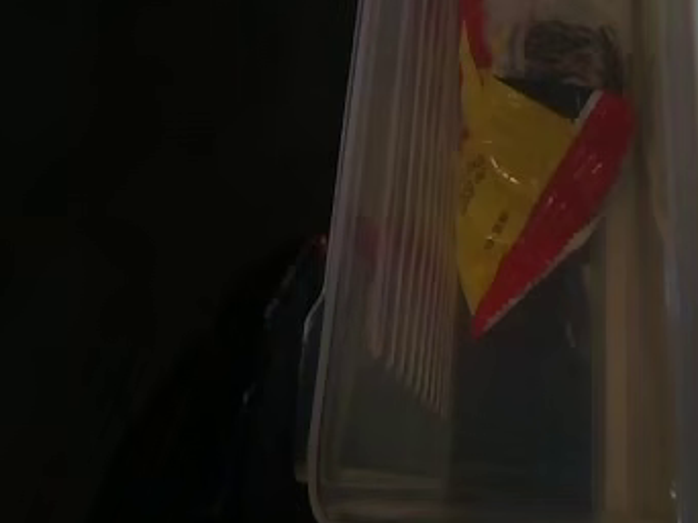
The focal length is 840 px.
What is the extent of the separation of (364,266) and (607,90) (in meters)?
0.049

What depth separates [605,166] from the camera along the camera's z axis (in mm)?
121

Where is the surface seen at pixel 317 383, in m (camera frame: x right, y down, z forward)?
(-0.003, 0.015, 0.107)

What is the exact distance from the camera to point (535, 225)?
0.130 m

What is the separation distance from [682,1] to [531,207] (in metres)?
0.043

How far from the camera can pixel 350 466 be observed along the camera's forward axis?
0.110 m

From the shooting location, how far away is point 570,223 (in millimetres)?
126

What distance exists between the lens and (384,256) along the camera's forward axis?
127 mm

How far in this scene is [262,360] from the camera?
89 millimetres

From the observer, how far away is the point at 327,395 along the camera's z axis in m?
0.108

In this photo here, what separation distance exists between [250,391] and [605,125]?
6.9cm

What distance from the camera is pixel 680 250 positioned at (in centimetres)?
8.4

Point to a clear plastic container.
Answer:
[684,207]

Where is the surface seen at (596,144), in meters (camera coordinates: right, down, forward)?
(0.038, -0.018, 0.123)

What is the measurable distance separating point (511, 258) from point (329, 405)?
41mm
